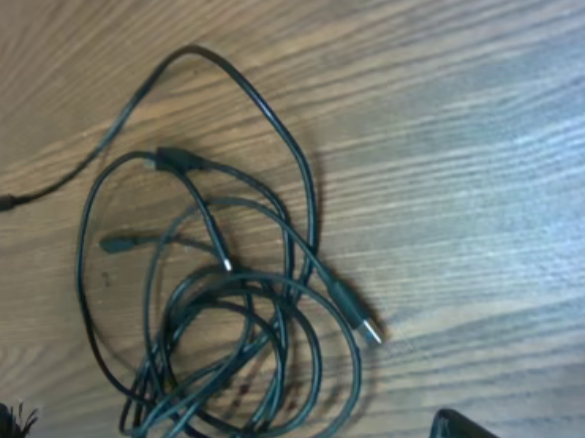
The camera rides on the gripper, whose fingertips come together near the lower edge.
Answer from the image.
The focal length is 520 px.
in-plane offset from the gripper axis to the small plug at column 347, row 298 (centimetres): 6.0 to the right, 6.5 down
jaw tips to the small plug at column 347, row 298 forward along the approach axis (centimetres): 16.2
